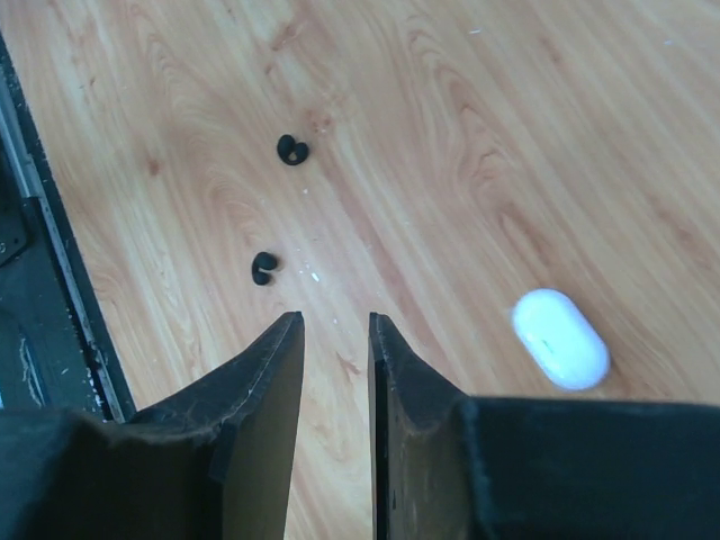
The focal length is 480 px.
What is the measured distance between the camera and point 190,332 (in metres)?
0.420

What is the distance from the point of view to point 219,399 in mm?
81

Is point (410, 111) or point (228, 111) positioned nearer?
point (410, 111)

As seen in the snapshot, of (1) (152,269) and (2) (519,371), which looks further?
(1) (152,269)

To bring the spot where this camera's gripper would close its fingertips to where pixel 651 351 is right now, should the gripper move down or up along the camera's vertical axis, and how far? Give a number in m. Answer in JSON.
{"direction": "down", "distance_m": 0.034}

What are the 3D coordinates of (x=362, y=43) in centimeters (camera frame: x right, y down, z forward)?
(0.2, -18.3, 38.7)

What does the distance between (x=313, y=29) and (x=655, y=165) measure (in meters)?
0.281

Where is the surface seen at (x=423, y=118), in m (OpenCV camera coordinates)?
(0.048, -0.114, 0.365)

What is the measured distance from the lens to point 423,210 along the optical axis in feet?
1.179

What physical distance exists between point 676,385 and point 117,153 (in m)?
0.499

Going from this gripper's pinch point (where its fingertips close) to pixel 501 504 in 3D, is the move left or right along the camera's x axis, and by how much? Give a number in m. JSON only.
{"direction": "right", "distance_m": 0.018}

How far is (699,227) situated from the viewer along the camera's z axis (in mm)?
300

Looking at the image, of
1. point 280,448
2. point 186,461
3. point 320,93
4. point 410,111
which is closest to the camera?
point 186,461

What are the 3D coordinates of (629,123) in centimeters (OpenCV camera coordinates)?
(17.7, -9.6, 31.8)

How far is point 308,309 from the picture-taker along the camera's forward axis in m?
0.384

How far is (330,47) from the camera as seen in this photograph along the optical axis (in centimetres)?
39.6

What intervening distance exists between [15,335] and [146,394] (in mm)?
179

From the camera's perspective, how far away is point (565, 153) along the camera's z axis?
330mm

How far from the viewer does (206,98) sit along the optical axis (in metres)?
0.434

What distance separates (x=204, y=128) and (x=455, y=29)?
230 millimetres

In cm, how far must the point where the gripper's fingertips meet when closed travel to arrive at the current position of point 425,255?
21.7

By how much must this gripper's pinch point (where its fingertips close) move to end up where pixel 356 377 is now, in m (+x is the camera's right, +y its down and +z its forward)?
(0.006, 0.064, 0.217)

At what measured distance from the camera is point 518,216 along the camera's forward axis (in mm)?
337

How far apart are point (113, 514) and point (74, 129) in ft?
1.806

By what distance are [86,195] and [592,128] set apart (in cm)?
45.7

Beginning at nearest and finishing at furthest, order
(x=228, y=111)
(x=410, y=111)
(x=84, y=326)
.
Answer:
(x=410, y=111)
(x=228, y=111)
(x=84, y=326)

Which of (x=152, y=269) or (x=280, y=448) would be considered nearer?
(x=280, y=448)
